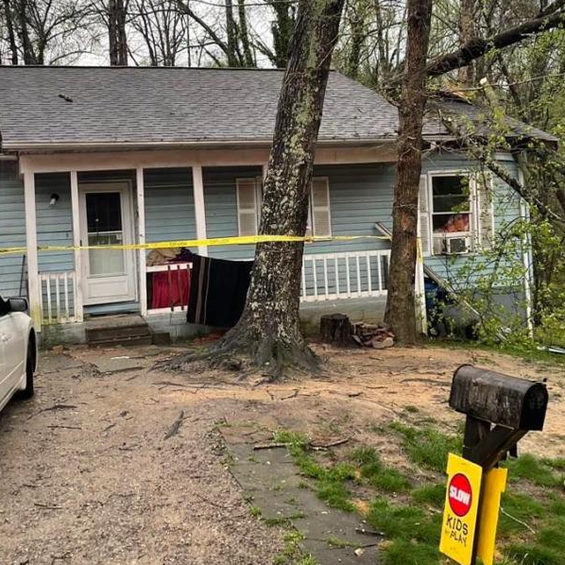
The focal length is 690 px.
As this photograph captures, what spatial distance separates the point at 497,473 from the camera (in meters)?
2.72

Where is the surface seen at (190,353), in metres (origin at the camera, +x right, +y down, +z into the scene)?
(-1.05, 0.81, 7.95)

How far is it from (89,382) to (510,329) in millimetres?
6987

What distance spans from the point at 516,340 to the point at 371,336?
8.64 feet

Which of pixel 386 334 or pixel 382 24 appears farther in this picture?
pixel 382 24

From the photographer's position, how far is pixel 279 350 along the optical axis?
7.43m

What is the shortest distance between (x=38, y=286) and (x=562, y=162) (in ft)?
28.4

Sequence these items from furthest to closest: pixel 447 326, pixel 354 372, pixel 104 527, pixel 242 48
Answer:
1. pixel 242 48
2. pixel 447 326
3. pixel 354 372
4. pixel 104 527

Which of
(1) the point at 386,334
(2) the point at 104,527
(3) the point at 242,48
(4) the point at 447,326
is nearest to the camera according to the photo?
(2) the point at 104,527

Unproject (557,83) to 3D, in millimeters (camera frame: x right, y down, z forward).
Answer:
(5942, -4290, 14465)

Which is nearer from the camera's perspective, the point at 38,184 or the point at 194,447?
the point at 194,447

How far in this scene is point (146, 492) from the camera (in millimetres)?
4271

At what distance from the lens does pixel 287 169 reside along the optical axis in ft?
24.8

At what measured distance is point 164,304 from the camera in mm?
10819

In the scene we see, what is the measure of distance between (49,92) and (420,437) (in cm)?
977

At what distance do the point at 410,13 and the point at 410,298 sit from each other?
4.03m

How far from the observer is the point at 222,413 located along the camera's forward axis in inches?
228

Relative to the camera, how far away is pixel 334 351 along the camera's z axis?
9.19m

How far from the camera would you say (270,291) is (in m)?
7.59

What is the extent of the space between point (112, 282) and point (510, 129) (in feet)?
23.4

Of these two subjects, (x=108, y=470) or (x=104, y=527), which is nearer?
(x=104, y=527)

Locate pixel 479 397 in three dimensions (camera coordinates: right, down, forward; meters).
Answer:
(0.77, 0.44, 2.70)

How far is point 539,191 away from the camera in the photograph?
14472 millimetres
